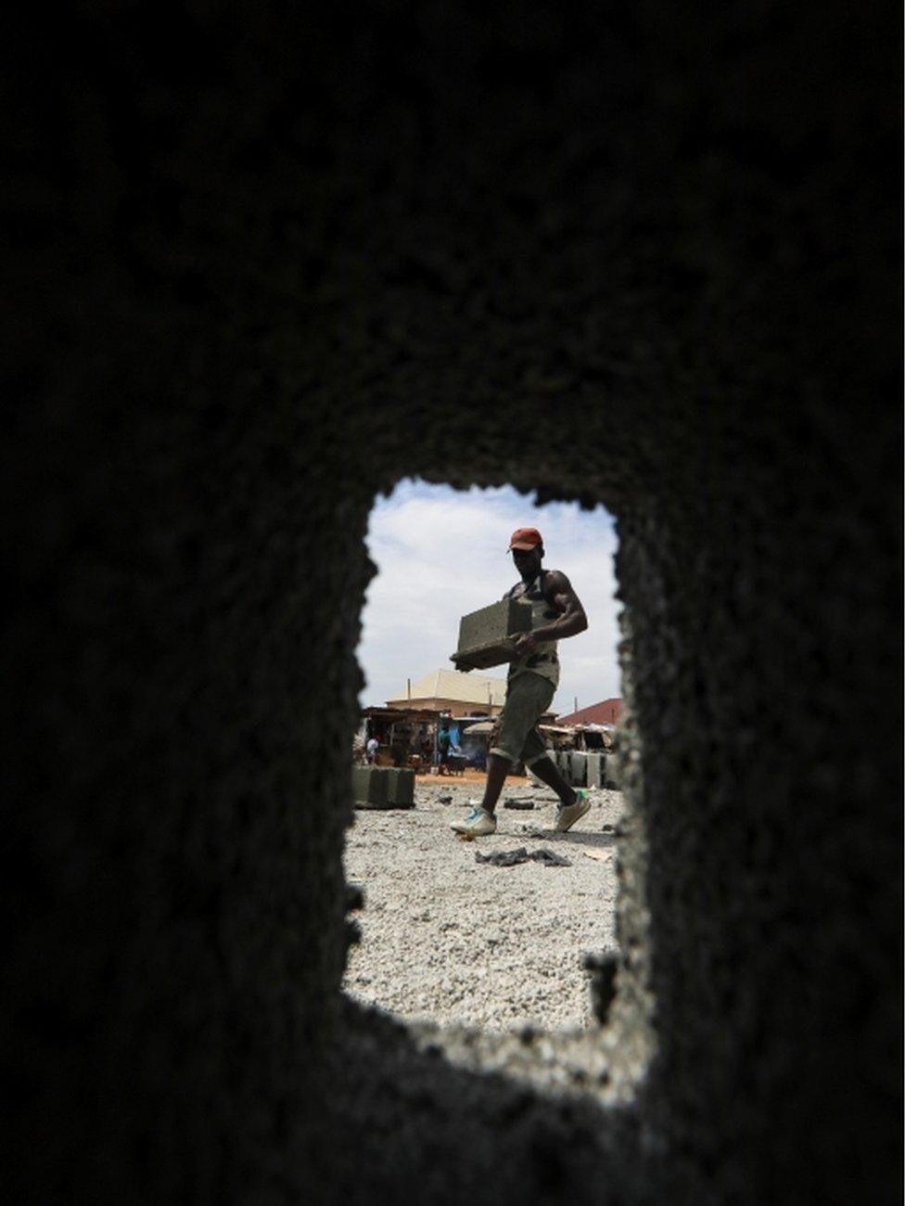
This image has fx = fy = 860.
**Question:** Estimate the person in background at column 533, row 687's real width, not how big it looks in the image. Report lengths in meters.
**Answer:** about 0.523 meters

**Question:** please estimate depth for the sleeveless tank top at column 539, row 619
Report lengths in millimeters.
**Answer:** about 4620 millimeters

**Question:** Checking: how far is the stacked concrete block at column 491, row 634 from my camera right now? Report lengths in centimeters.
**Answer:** about 461.7 centimeters

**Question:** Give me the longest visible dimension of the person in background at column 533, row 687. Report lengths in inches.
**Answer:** about 63.5 inches

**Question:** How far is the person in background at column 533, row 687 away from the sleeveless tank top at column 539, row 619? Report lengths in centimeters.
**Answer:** about 37.6 centimeters

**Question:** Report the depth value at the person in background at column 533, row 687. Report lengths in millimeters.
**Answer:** about 4517 millimeters

